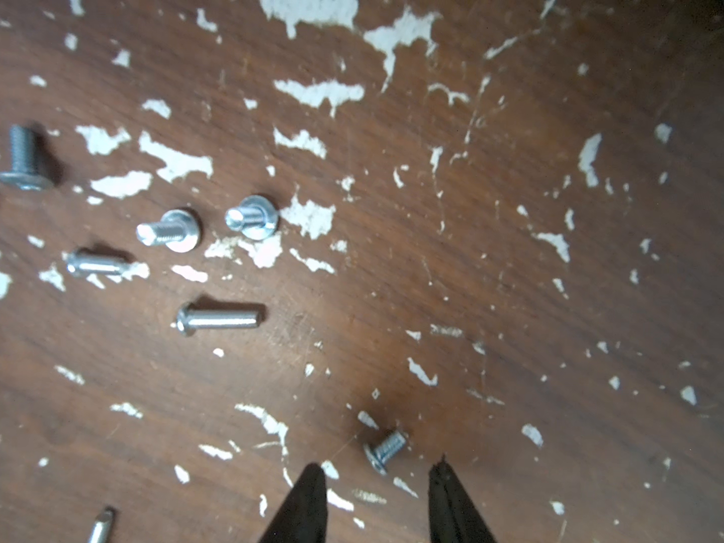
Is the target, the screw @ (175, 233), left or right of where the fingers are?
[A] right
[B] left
B
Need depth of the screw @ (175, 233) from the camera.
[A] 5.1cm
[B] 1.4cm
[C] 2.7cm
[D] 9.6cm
D
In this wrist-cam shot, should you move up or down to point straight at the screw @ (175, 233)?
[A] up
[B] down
A
